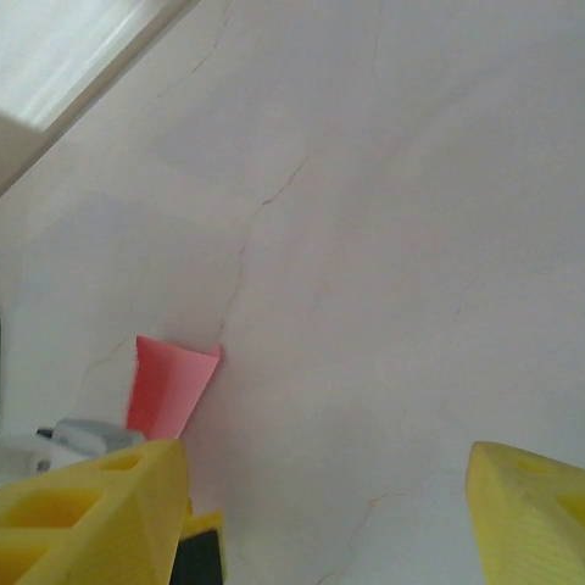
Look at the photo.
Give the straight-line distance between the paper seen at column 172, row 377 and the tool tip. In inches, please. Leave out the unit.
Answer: 12.2
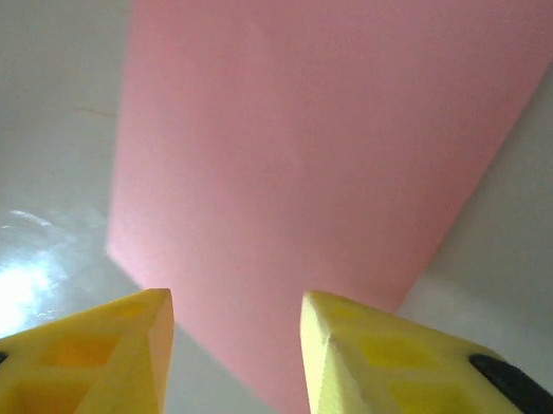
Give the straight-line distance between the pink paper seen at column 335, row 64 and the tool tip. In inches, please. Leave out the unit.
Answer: 2.4
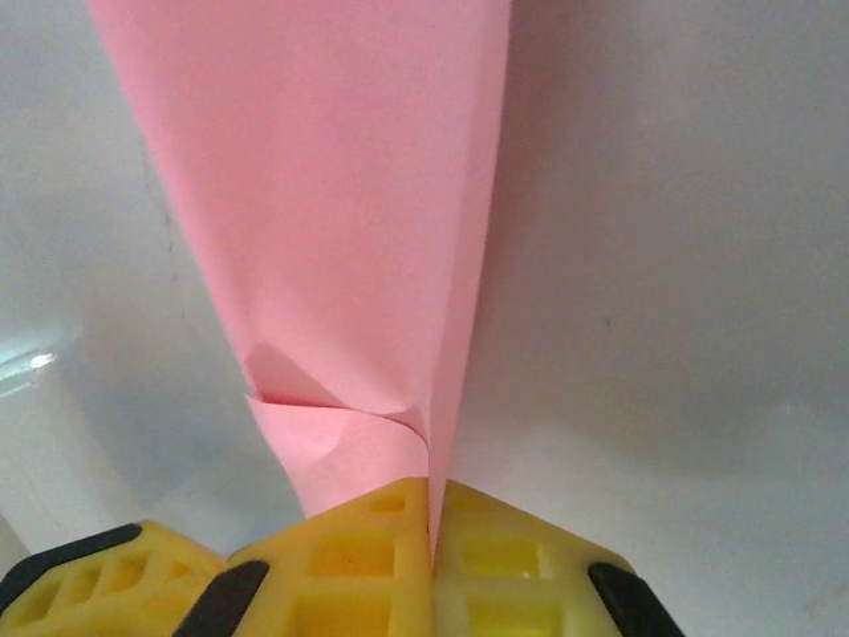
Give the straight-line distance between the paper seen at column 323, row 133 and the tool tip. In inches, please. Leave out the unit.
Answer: 2.7
